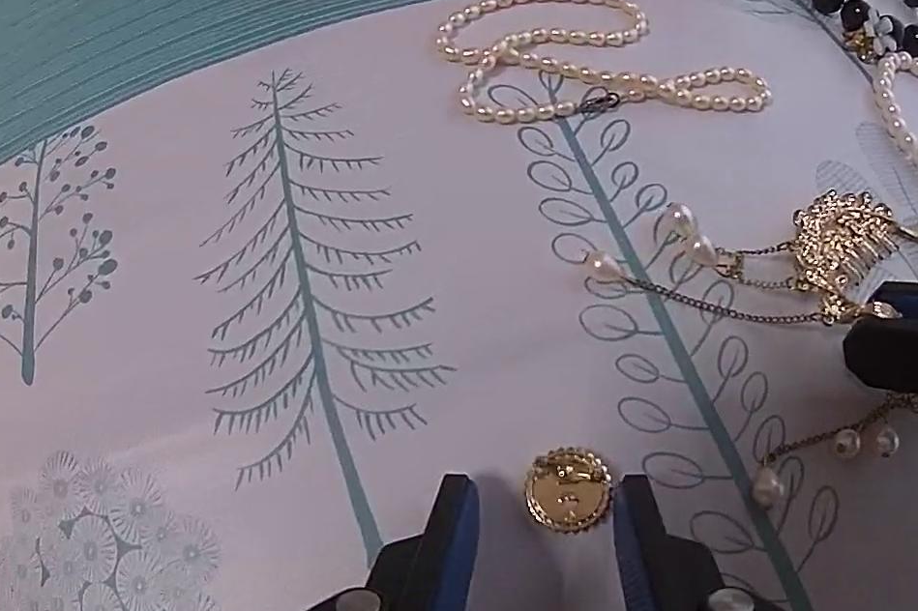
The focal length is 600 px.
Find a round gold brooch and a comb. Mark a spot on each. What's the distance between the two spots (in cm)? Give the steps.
Round gold brooch: at (568, 492), depth ≈ 13.1 cm
Comb: at (838, 244), depth ≈ 16.0 cm
Gap across the image ≈ 10.2 cm
Depth gap = 16.0 − 13.1 = 2.9 cm
Straight-line distance = √(gap across the image² + depth gap²) = √(10.2² + 2.9²) = 10.6 cm
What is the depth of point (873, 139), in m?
0.183
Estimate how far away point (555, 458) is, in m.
0.134
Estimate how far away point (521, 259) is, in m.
0.154
